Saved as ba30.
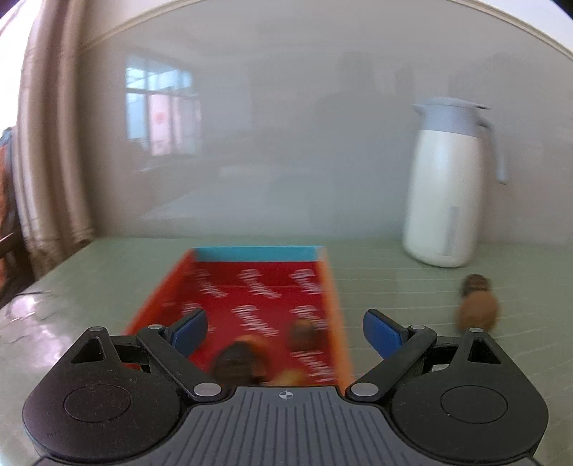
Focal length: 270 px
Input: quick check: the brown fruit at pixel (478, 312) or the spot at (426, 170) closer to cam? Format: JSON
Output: {"answer": "brown fruit at pixel (478, 312)"}
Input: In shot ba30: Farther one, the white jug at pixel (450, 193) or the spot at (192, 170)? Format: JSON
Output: {"answer": "spot at (192, 170)"}
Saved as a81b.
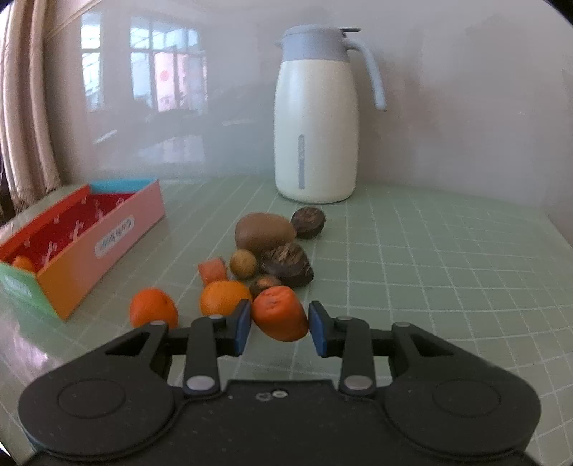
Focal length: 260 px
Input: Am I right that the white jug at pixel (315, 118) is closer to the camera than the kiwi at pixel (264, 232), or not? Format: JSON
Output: {"answer": false}
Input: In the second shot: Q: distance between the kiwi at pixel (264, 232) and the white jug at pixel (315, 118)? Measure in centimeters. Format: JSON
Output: {"answer_cm": 18.2}
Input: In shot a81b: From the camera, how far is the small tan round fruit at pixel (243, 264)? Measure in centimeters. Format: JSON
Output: {"answer_cm": 23.4}
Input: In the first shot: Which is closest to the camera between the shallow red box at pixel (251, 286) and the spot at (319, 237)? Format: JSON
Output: {"answer": "shallow red box at pixel (251, 286)"}
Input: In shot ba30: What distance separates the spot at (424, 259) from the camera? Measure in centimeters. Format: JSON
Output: {"answer_cm": 38.6}
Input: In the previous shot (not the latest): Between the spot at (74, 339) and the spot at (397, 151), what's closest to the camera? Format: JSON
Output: {"answer": "spot at (74, 339)"}
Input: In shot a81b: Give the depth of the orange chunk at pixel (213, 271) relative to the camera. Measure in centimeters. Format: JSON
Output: {"answer_cm": 21.8}
